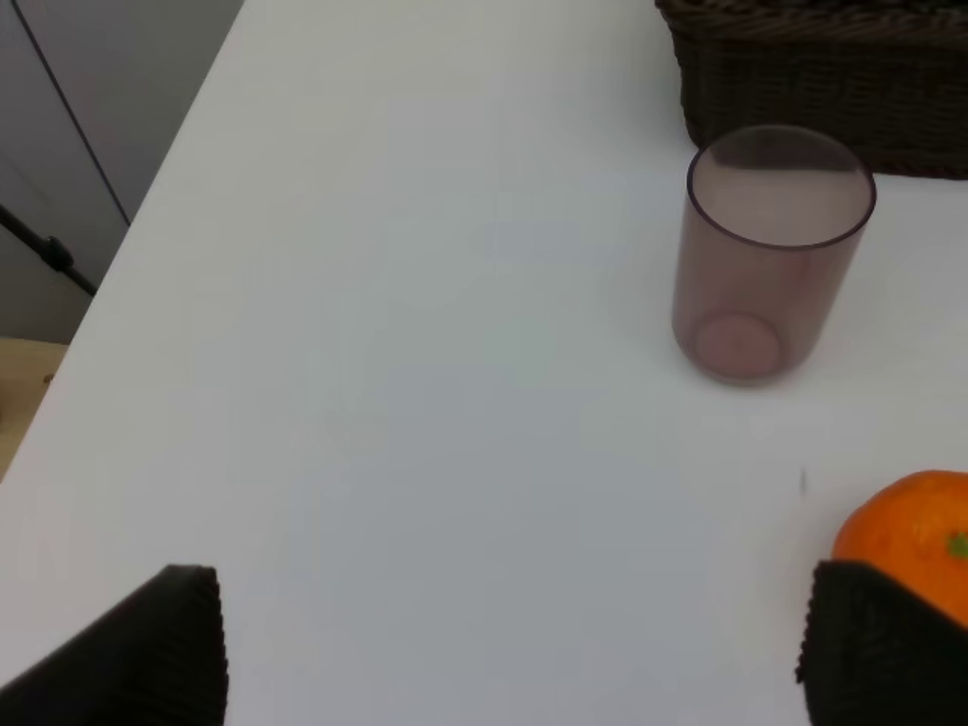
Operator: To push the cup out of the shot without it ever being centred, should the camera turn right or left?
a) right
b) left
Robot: b)
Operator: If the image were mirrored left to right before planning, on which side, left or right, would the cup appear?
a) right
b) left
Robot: b)
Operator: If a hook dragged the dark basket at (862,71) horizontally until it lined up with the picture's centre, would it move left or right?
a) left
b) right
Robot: a)
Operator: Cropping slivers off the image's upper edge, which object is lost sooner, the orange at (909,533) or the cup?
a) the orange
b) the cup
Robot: b)
